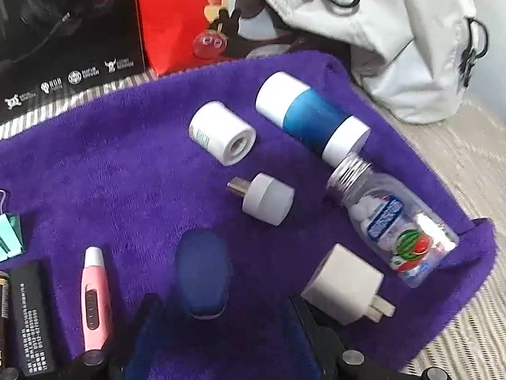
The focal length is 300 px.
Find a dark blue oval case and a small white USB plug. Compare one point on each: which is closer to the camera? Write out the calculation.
Dark blue oval case: at (202, 280), depth: about 11.2 cm
Small white USB plug: at (266, 199), depth: about 15.0 cm
Comparison: 11.2 < 15.0
Closer to the camera: dark blue oval case
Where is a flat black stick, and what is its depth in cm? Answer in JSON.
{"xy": [33, 320], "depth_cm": 12.0}
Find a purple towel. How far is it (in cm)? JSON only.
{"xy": [131, 180], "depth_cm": 17.6}
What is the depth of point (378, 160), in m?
0.182
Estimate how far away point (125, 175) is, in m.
0.178
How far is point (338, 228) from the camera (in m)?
0.165
